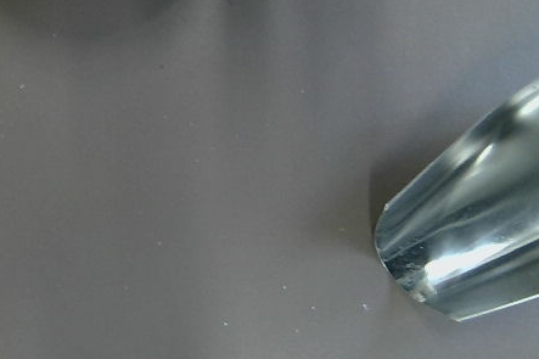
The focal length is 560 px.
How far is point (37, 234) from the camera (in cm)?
31.1
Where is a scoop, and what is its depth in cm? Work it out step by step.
Pixel: (486, 234)
Edge pixels: (472, 126), (528, 300)
Size in the image = √((528 - 472)² + (300 - 126)²) = 183 px
Physical size ≈ 9.1 cm
Distance from the camera = focal length · physical size / size in the image = 560 · 9.1 / 183 = 27.8 cm
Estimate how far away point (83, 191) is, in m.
0.310
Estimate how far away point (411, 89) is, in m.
0.301
